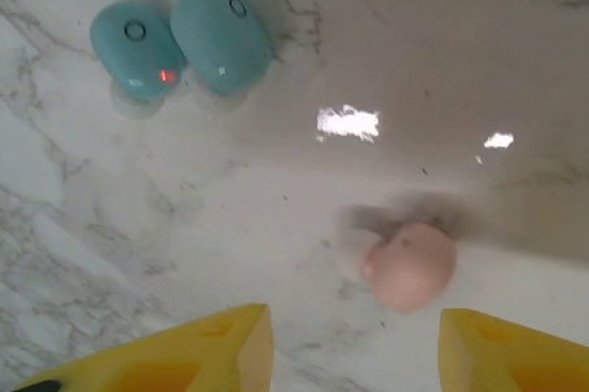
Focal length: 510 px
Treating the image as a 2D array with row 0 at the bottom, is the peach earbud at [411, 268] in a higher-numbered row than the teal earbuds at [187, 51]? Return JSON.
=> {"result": "no"}
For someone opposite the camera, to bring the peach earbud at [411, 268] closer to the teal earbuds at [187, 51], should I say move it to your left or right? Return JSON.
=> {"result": "right"}
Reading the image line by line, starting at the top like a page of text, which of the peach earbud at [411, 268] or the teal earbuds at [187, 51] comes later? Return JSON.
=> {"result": "the peach earbud"}
